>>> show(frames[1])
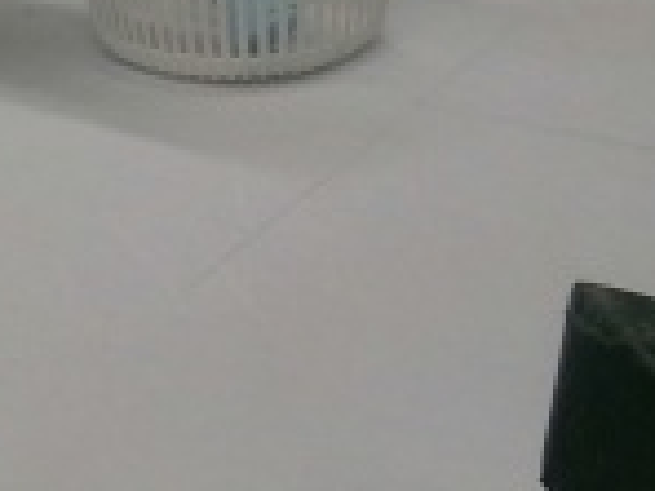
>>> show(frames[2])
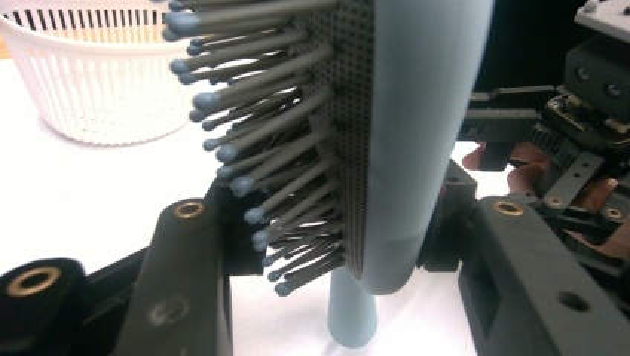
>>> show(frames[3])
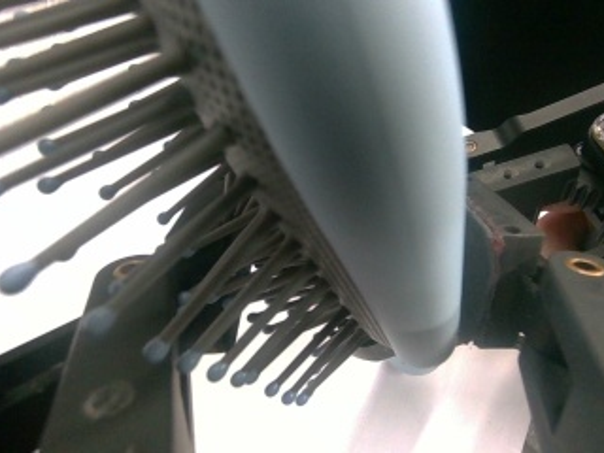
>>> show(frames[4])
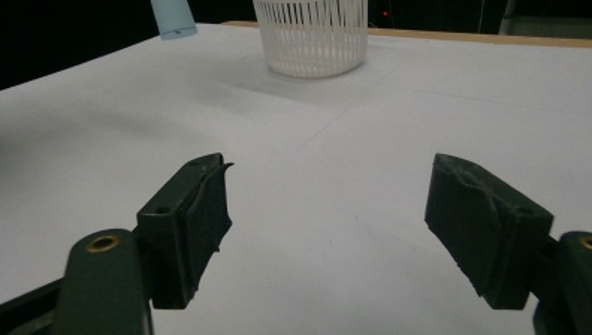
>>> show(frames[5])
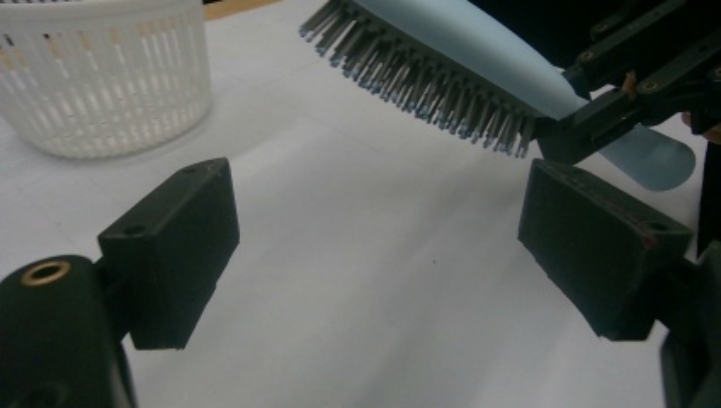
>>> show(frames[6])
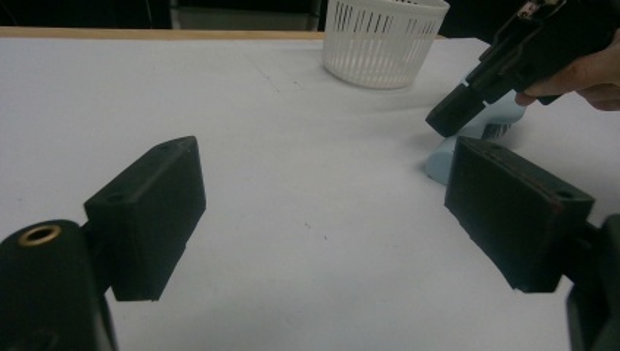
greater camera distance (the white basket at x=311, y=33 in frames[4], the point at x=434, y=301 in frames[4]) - the white basket at x=311, y=33 in frames[4]
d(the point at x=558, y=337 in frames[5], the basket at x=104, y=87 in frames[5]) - 28.1 cm
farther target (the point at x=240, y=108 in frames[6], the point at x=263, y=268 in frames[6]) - the point at x=240, y=108 in frames[6]
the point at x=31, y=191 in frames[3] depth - 22.2 cm
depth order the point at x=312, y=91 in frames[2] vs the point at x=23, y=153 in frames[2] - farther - the point at x=23, y=153 in frames[2]
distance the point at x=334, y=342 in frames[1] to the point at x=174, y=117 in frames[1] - 14.3 cm
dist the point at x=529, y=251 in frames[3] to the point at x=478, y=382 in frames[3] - 17.6 cm
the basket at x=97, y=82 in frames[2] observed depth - 23.2 cm
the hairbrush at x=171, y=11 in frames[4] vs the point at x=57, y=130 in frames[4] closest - the hairbrush at x=171, y=11 in frames[4]
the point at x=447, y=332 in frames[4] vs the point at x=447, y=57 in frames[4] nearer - the point at x=447, y=332 in frames[4]
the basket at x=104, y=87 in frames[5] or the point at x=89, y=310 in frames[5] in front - the point at x=89, y=310 in frames[5]
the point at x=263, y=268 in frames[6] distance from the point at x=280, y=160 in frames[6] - 9.6 cm
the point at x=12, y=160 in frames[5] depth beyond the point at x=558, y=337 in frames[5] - 4.5 cm
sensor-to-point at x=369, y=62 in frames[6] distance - 35.1 cm
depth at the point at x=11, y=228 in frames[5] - 19.5 cm
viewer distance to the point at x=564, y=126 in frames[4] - 23.0 cm
